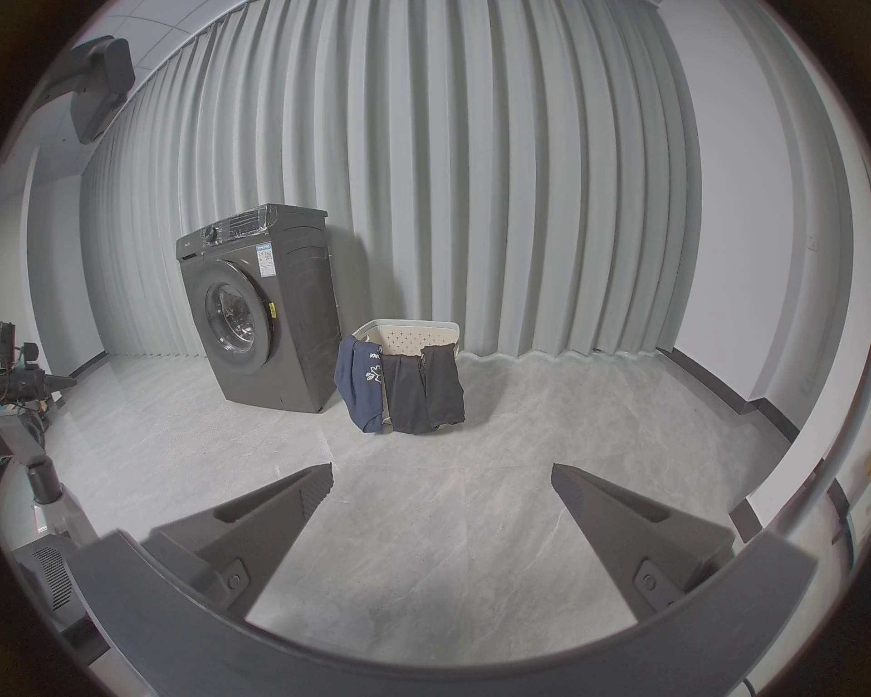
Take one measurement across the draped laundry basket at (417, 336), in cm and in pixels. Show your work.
True span ≈ 40.7 cm
Edge pixels: (353, 335), (458, 338)
Span in pixels = √((458 - 353)² + (338 - 335)²) = 105 px
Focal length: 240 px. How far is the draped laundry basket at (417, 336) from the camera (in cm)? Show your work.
Distance = focal length · true span / span in pixels = 240 · 40.7 / 105 = 93.0 cm
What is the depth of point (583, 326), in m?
1.29
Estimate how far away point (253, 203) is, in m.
1.03
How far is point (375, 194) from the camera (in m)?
1.02
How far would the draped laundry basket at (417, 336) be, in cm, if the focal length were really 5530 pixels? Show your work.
Distance = focal length · true span / span in pixels = 5530 · 40.7 / 105 = 2143.5 cm
